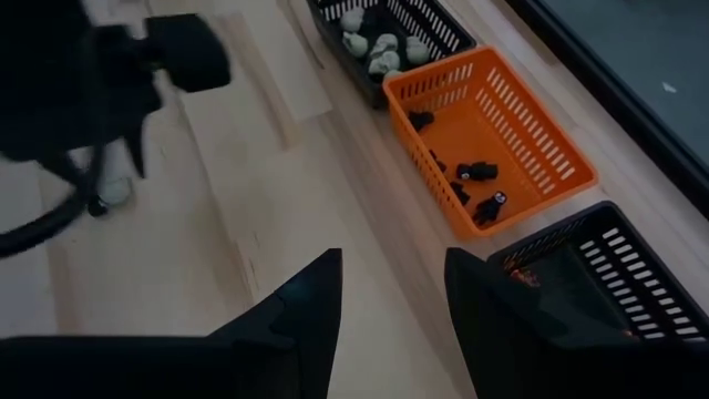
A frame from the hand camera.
Prompt: Moving the black basket seen at (599, 266) which way, right or left, would make it more off-centre in the picture?
Response: right

Prompt: Where, right or left, would the black basket seen at (599, 266) be in a left-right mirrored copy of the picture?
Response: left

Prompt: Where would you grab the orange basket seen at (486, 132), its right or left side, to pull it in toward the middle of the image?
Response: left

